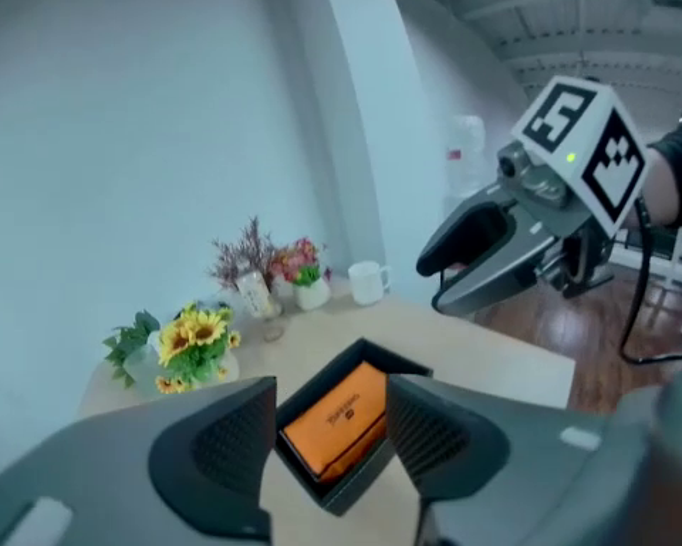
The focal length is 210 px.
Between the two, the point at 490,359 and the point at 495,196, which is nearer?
the point at 495,196

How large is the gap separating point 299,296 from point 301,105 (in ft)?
2.826

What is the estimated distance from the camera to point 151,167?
1.844ft

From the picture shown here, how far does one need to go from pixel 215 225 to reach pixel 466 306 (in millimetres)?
875

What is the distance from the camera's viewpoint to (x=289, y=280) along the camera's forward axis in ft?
1.788

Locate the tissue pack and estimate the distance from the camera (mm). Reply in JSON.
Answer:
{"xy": [337, 418], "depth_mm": 231}

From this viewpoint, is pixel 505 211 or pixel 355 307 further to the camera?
pixel 355 307

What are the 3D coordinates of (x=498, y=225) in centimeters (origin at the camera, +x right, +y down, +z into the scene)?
(13.8, -4.2, 16.5)

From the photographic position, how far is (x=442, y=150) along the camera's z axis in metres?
1.216

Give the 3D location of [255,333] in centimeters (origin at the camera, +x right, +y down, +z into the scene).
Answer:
(-24.2, 17.1, 56.5)

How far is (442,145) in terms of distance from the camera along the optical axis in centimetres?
120.6

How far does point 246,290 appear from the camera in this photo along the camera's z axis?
0.457 metres

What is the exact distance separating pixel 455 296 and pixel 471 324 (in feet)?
1.163

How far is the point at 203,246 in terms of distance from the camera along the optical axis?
75.1 centimetres

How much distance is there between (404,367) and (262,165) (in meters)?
0.888

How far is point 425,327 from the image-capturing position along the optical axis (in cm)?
45.6

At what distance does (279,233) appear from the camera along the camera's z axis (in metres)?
0.932

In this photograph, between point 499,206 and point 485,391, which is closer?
point 499,206
